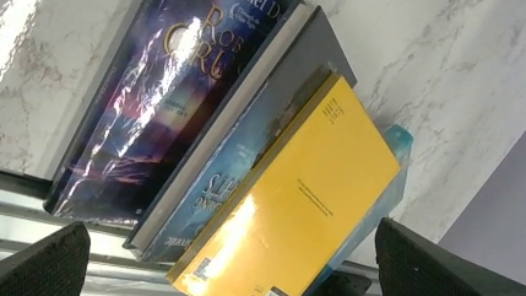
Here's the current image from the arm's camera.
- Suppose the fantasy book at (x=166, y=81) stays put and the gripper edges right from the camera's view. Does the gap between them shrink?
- no
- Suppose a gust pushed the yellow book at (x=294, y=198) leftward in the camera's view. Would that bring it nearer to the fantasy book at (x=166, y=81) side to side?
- yes
